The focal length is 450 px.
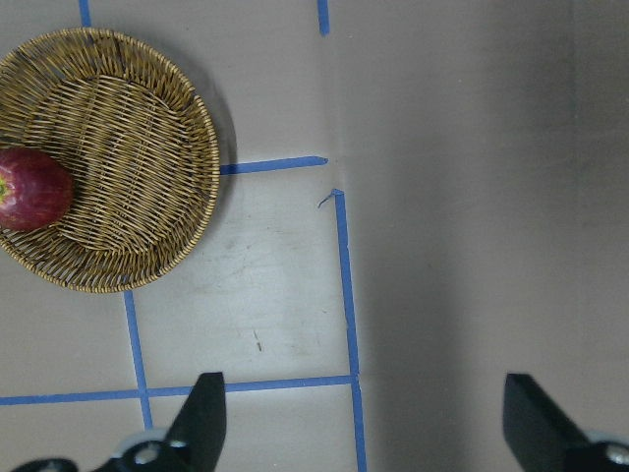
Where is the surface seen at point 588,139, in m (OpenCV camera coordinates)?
(0.266, -0.095, 0.448)

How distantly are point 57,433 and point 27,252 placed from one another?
219 millimetres

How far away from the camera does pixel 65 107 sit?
45.9cm

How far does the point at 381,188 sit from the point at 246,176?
5.50 inches

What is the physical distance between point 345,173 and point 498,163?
0.153 metres

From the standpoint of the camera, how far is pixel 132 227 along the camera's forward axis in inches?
18.77

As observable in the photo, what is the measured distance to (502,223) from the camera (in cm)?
46.3

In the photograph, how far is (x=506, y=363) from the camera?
484 millimetres

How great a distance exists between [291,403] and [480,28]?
1.422 feet

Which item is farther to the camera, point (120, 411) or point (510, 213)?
point (120, 411)

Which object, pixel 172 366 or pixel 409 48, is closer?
pixel 409 48

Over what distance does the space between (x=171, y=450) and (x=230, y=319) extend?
0.393 m

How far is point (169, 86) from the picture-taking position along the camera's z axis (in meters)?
0.434

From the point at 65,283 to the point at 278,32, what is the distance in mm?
331

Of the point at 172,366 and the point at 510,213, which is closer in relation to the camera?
the point at 510,213

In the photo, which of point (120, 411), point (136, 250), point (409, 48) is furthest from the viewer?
point (120, 411)

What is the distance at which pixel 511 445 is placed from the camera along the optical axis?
5.50 inches

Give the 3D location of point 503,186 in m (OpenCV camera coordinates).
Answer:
(0.186, -0.049, 0.458)

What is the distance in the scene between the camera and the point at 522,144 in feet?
1.480

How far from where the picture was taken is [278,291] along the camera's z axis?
485 millimetres

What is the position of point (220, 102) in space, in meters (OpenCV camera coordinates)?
(-0.099, -0.133, 0.459)

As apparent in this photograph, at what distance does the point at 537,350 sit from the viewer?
0.480 metres

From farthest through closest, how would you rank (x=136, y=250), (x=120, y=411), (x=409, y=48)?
(x=120, y=411)
(x=136, y=250)
(x=409, y=48)
